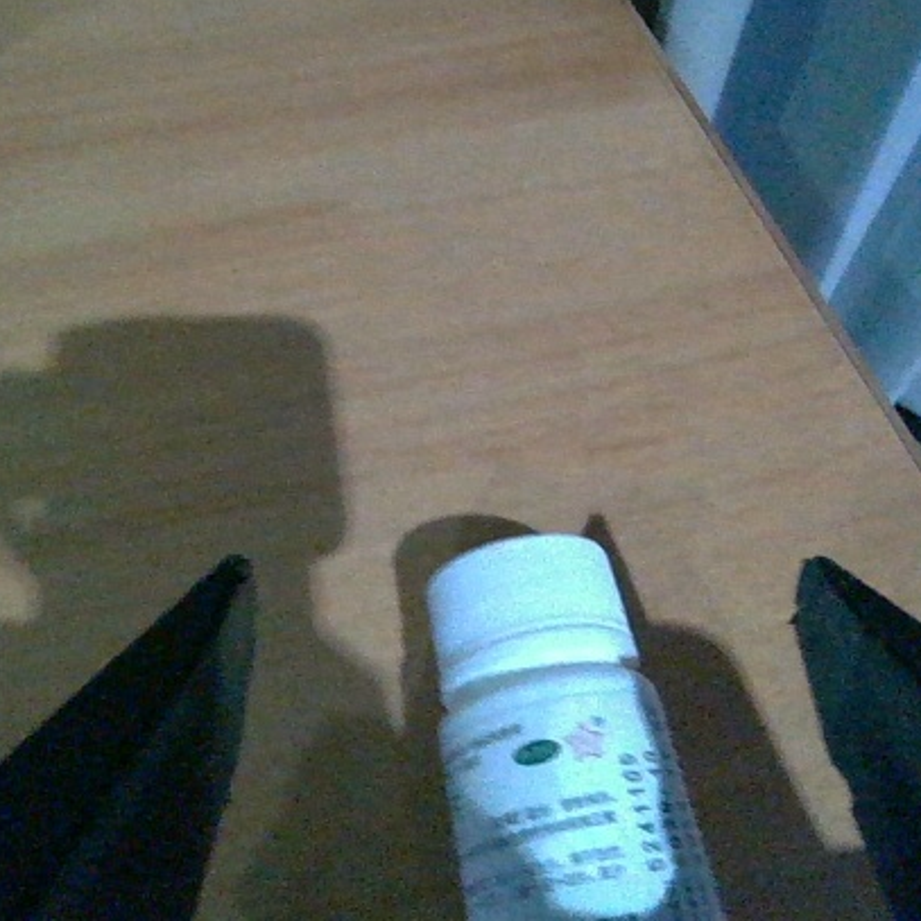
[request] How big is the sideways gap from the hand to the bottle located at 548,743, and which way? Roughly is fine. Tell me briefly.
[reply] Roughly 5 millimeters right.
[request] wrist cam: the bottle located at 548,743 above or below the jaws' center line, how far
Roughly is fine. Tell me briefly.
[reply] Should be 25 millimeters down.
